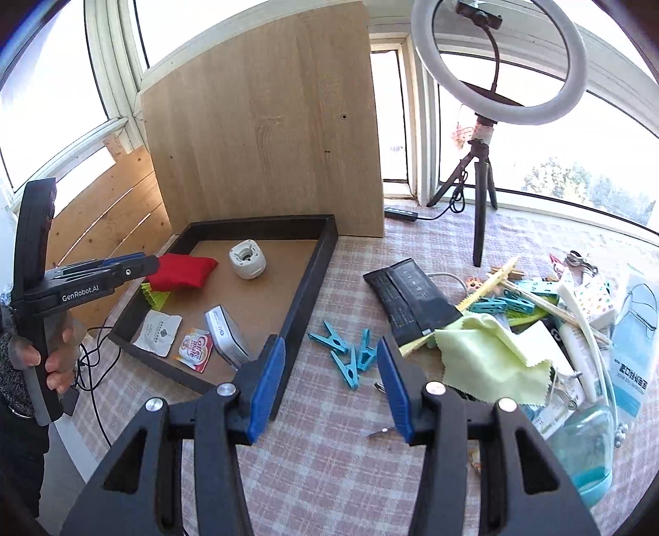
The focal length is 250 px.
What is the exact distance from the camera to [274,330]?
1.105 ft

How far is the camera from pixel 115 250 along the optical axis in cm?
45.2

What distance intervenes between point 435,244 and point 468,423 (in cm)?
37.6

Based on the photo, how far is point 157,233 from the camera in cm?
56.4

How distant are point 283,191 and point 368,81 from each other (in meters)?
0.241

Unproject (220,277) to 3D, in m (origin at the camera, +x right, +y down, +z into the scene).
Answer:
(-0.202, 0.006, 0.434)

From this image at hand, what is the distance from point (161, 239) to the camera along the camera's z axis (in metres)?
0.575

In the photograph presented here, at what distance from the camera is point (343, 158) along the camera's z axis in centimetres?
37.0

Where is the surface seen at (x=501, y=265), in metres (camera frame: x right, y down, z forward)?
(0.275, -0.015, 0.341)

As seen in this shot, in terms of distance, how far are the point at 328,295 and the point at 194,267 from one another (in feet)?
0.806

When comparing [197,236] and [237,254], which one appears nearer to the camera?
[237,254]

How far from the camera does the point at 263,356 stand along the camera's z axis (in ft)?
0.316

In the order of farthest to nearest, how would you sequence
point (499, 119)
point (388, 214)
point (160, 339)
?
point (388, 214)
point (160, 339)
point (499, 119)

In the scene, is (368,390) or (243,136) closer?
(368,390)

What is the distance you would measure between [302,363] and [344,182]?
0.925 feet

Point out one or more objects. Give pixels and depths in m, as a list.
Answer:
- yellow-green cloth (490, 359): 0.199 m
- tray (305, 289): 0.321 m
- black pouch (412, 297): 0.294 m
- red pouch (185, 268): 0.403 m
- tripod (482, 198): 0.318 m

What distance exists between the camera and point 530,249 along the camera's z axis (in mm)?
349

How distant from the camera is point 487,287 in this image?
0.896 ft
